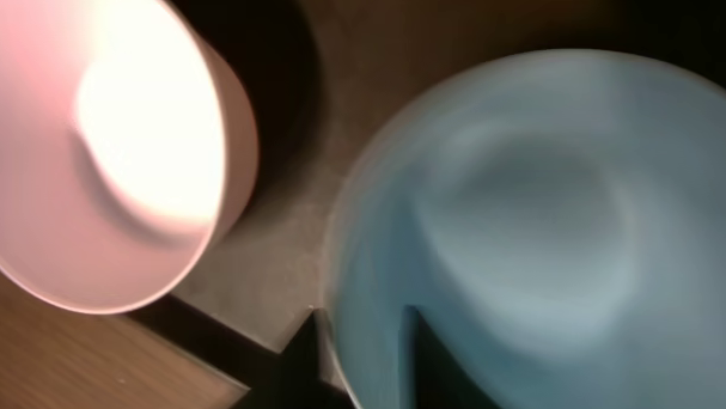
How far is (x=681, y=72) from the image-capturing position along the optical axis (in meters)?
0.132

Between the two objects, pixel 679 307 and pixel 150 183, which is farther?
pixel 150 183

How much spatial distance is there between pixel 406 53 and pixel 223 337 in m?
0.153

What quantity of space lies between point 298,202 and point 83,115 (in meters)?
0.112

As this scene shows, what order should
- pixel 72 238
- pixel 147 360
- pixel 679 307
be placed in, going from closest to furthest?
1. pixel 679 307
2. pixel 72 238
3. pixel 147 360

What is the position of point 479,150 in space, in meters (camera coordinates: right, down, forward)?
(0.044, -0.021, 0.147)

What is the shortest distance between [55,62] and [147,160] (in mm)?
53

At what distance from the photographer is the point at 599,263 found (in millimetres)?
144

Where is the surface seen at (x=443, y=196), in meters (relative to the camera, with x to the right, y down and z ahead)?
(0.031, -0.003, 0.152)

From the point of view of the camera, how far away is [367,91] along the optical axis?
0.155 metres

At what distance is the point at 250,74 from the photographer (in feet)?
0.540

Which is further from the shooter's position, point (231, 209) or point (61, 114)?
point (61, 114)

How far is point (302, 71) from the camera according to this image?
16.0cm

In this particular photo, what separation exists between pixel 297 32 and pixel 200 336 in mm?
148

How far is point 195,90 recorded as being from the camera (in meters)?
0.163

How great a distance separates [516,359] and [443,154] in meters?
0.081

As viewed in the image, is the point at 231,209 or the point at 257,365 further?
the point at 257,365

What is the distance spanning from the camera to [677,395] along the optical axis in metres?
0.140

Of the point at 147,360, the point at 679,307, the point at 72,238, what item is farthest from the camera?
the point at 147,360

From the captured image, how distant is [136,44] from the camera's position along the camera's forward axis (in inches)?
6.34

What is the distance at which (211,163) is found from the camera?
0.166 m

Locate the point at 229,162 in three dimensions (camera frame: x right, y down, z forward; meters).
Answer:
(-0.043, -0.014, 0.125)

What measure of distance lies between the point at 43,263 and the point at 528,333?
191mm
